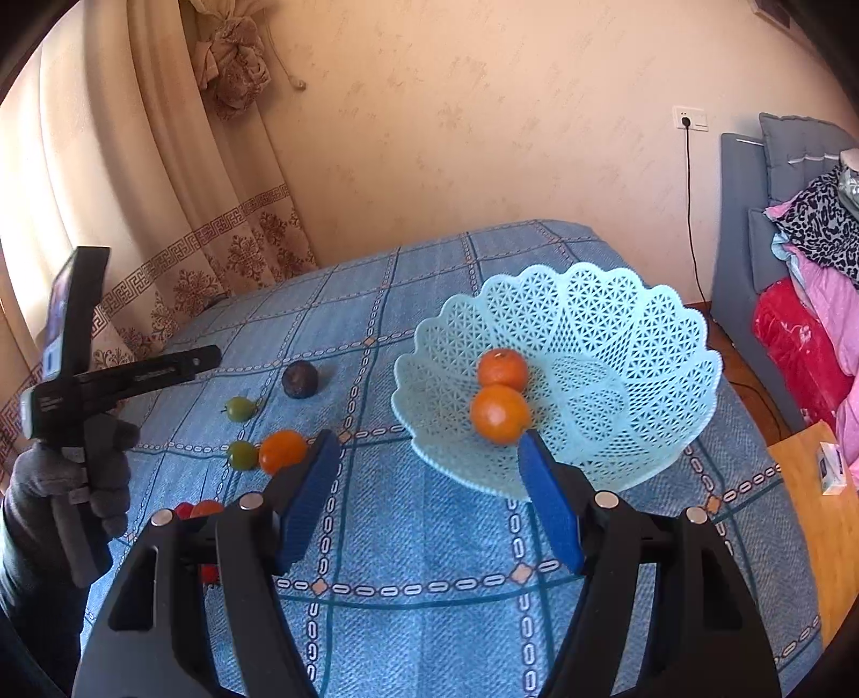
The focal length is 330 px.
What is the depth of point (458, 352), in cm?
26.9
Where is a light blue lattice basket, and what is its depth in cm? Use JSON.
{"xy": [624, 374], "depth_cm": 22.2}
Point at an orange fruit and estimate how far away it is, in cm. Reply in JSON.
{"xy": [499, 411], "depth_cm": 20.1}
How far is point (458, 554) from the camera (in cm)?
16.7
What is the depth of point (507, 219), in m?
1.084
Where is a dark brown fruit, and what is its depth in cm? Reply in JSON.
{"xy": [299, 379], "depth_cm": 31.5}
